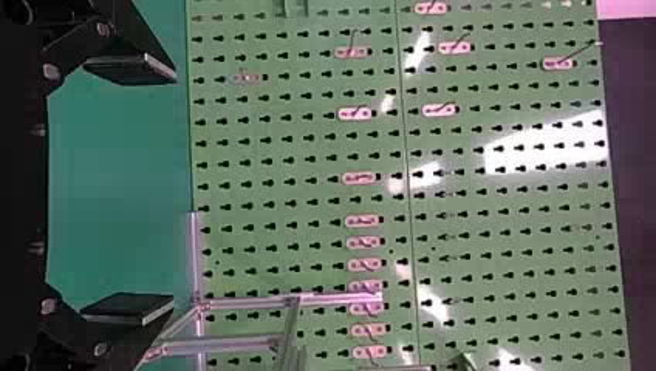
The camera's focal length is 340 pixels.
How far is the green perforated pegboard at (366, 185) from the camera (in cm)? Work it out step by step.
True span ≈ 97.8 cm
Opposite edges: (195, 185), (610, 185)
Apparent span = 610 − 195 = 415 px
Distance from the camera = focal length × true span / apparent span = 340 × 97.8 / 415 = 80.1 cm
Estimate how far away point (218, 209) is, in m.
0.745
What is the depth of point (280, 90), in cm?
76.1
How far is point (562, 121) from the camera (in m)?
0.786
